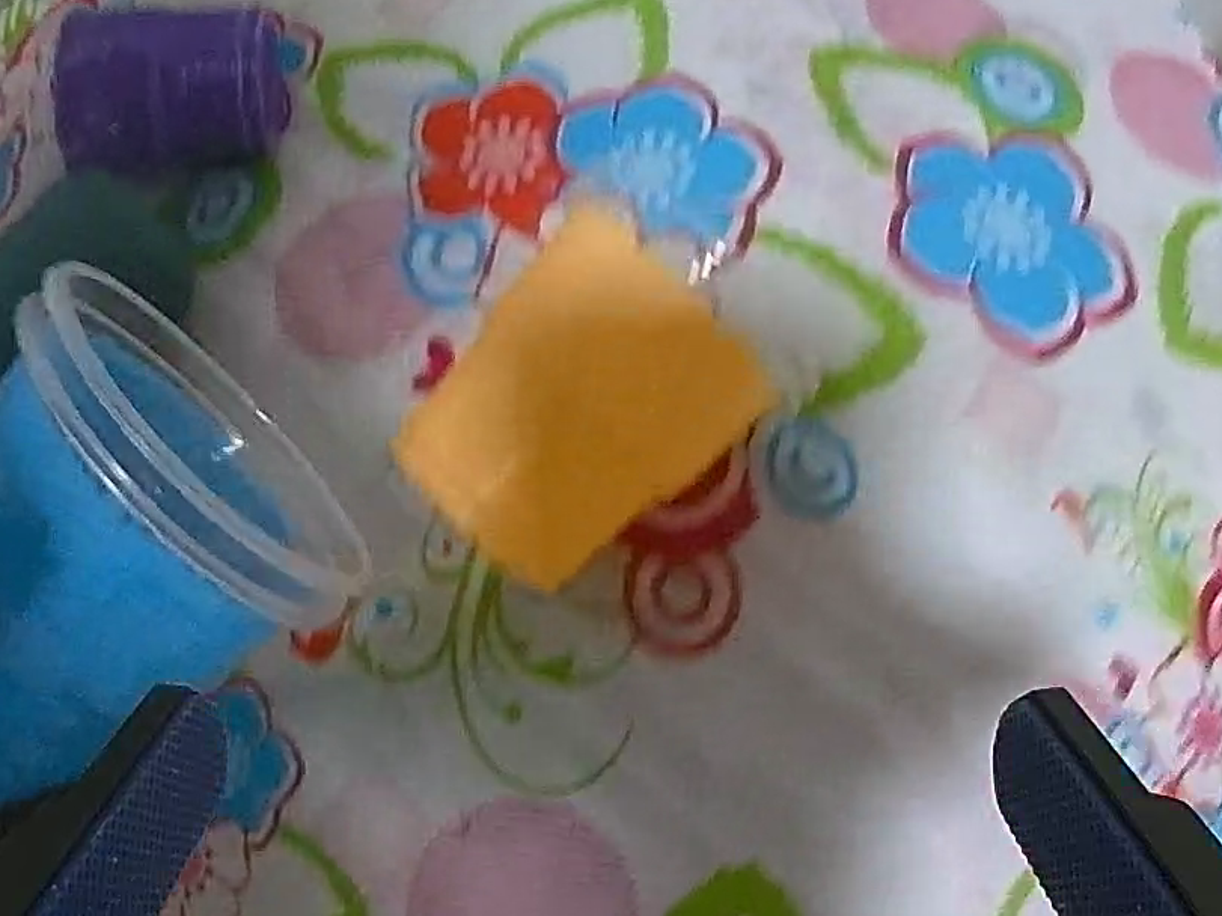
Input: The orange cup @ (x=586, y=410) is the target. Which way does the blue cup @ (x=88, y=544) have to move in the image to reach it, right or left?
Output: Right.
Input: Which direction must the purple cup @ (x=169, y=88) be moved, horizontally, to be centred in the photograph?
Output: Right.
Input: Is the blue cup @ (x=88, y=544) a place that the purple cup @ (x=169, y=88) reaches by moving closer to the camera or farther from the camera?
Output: Closer.
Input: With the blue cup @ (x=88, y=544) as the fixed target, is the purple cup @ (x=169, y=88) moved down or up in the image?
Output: Down.
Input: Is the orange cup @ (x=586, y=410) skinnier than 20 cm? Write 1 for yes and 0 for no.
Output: 1
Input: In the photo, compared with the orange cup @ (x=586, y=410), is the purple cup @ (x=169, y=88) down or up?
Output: Up.
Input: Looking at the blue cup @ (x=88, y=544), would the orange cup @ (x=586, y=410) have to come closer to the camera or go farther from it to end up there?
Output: Closer.
